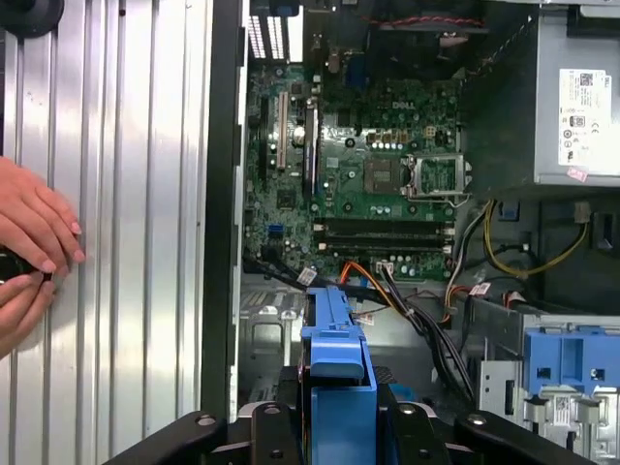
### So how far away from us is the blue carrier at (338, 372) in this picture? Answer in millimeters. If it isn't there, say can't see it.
126 mm, roughly.

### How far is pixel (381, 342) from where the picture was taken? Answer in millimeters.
It's about 464 mm away.

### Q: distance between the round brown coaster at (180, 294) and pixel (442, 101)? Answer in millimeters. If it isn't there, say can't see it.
can't see it

